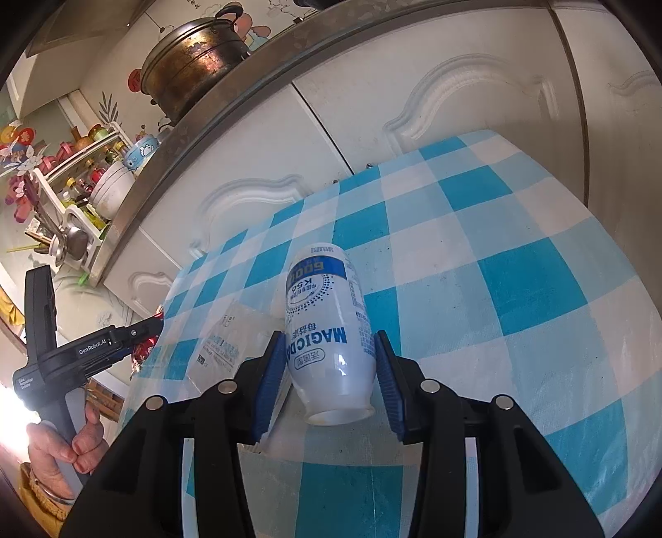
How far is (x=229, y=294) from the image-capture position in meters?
0.286

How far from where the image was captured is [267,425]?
0.073m

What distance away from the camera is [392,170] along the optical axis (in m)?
0.283

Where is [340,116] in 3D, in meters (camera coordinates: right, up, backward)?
(0.009, 0.199, -0.277)

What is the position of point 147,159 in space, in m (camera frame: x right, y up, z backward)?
(-0.488, 0.302, -0.488)

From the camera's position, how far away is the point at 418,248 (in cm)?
17.9

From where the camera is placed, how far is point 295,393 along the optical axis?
0.150 m

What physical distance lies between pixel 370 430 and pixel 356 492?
3.5 cm

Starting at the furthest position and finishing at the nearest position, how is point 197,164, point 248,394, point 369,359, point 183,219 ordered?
point 183,219
point 197,164
point 369,359
point 248,394

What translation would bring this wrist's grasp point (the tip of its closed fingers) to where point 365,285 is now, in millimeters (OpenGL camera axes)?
(22, 28, -54)

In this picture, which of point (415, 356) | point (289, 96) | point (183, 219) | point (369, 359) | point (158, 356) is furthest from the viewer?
point (183, 219)

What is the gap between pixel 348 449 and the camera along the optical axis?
0.358ft

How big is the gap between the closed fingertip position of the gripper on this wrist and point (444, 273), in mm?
83

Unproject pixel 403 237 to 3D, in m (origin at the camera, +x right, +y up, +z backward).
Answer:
(0.056, 0.029, -0.195)

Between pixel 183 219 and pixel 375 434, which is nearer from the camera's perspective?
pixel 375 434

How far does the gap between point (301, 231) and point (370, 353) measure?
21.4 centimetres

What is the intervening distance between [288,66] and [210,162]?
0.613 feet

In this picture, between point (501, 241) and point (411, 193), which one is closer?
point (501, 241)

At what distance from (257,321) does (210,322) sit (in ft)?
0.392

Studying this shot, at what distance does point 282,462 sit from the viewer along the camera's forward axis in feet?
0.388

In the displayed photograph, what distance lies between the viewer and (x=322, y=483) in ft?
0.328

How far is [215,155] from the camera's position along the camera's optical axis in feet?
1.044

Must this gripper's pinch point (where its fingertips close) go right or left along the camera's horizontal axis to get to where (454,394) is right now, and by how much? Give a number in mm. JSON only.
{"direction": "right", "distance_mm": 38}

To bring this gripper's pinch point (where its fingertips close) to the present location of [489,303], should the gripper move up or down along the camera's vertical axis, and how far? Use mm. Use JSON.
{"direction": "up", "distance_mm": 20}

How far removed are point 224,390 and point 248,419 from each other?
0.041 feet

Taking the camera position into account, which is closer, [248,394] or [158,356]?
[248,394]

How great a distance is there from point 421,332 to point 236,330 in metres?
0.153
